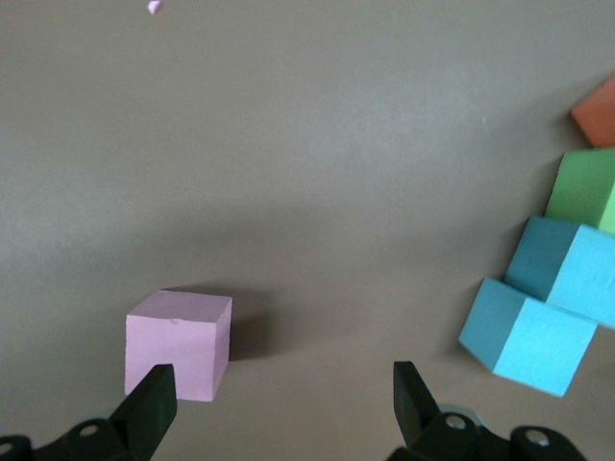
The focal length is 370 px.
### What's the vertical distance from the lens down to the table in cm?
About 30.5 centimeters.

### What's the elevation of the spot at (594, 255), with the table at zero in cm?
About 5.5 centimeters.

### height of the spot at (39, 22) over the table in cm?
About 0.0 centimeters.

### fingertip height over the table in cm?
About 15.0 centimeters.

